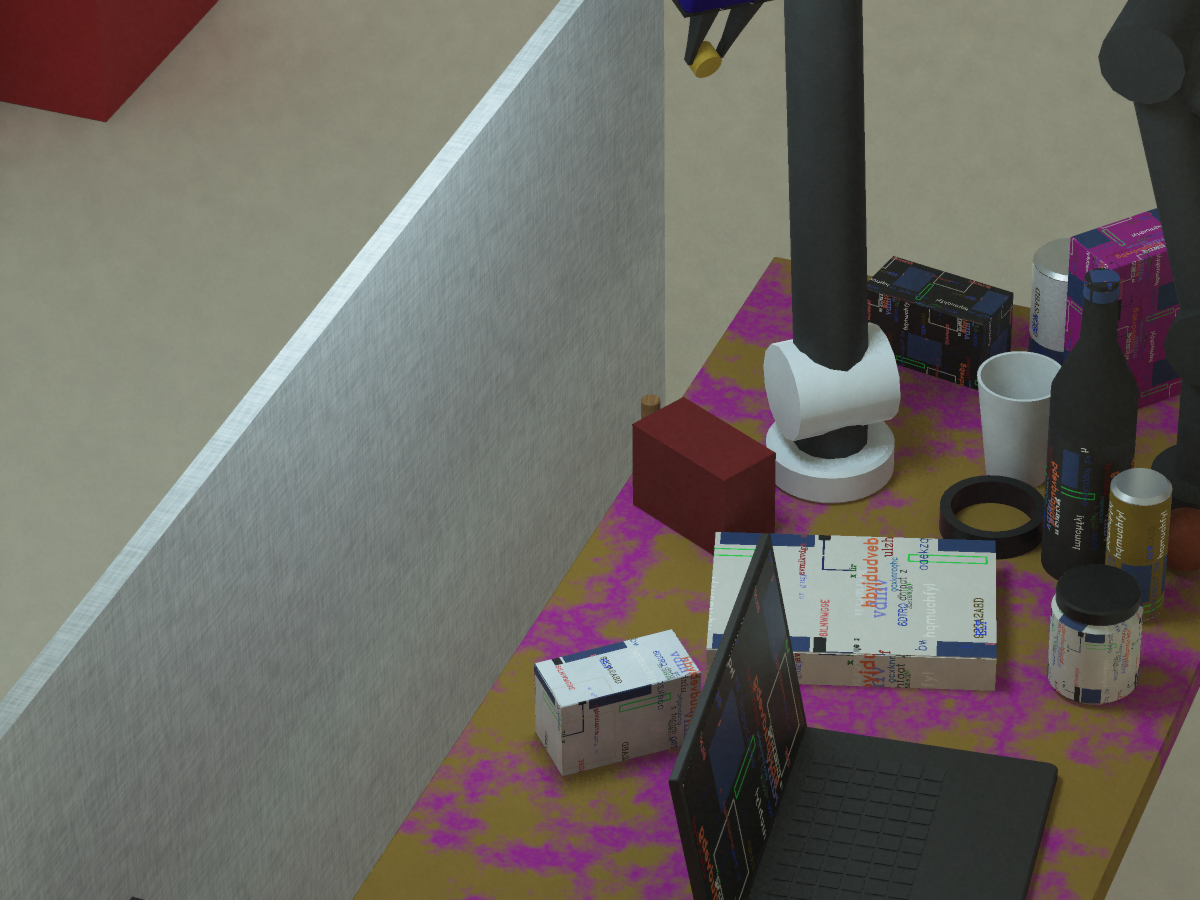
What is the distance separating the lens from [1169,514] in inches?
149.86

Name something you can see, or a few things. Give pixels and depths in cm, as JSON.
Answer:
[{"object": "book", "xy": [873, 607], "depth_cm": 382.3}, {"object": "ball", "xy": [1184, 539], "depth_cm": 388.2}]

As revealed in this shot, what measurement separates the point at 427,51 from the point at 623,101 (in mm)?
1853

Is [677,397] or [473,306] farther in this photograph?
[677,397]

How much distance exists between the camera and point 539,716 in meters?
3.72

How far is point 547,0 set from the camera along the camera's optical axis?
20.086ft

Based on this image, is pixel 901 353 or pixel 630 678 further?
pixel 901 353

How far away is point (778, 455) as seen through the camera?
401.1cm

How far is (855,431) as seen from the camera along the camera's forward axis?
4.00 m

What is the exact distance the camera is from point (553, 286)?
161.66 inches

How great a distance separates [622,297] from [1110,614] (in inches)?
30.73

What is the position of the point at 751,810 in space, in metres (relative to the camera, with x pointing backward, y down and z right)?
(-3.559, 0.290, 0.122)

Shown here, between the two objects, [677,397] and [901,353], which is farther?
[677,397]

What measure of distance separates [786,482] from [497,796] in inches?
19.44

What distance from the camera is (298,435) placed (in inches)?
140.99

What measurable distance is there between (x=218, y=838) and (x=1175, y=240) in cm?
97.9

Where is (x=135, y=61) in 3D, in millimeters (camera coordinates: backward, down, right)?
(-5908, -520, -621)

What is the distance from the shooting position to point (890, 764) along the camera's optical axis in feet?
12.08
